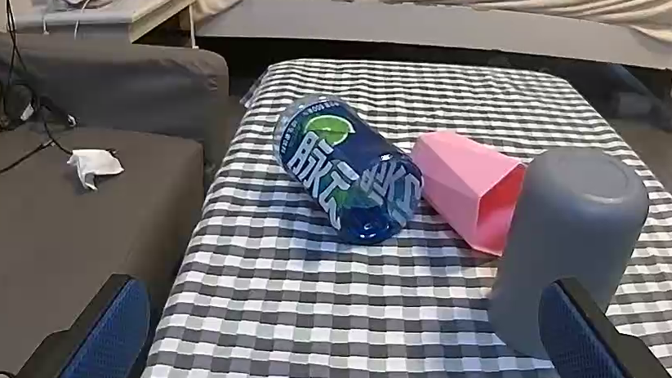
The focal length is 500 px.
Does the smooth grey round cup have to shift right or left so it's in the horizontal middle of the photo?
left
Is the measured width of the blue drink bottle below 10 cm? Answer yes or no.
yes
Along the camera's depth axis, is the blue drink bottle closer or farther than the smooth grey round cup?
farther
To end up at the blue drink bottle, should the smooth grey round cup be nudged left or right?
left
